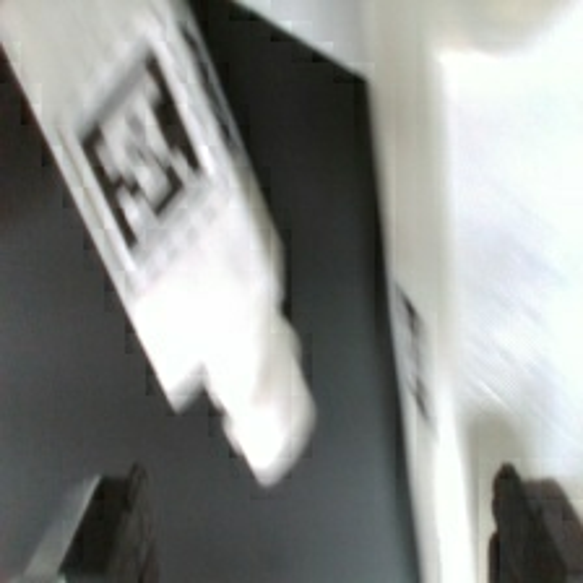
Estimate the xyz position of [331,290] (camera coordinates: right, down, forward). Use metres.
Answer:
(0.012, 0.001, 0.131)

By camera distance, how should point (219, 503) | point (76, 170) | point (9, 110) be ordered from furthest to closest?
point (219, 503) > point (9, 110) > point (76, 170)

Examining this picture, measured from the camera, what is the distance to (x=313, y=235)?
5.06 inches

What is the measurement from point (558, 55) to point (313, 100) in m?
0.072

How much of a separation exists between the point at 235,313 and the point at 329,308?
0.125ft

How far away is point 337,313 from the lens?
132 millimetres

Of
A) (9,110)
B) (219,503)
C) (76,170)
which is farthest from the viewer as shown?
(219,503)

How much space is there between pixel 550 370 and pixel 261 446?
9.7cm

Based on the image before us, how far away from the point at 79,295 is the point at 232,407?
0.186 ft

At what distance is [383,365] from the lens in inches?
5.34

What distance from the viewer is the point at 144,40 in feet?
0.304

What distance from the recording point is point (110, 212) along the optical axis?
99mm

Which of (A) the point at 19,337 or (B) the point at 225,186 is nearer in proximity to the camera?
(B) the point at 225,186

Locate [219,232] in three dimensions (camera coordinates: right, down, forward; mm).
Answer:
(-19, -7, 100)

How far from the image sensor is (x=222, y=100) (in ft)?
0.389

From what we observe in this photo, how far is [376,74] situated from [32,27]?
0.285 ft

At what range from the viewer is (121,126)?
3.76 inches

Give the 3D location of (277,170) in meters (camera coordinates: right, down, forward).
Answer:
(-0.006, -0.020, 0.125)

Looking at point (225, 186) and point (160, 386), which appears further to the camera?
point (160, 386)

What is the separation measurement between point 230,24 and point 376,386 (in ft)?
0.257

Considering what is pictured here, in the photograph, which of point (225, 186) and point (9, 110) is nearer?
point (225, 186)

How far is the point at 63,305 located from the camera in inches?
5.10

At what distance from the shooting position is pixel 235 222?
0.100 metres
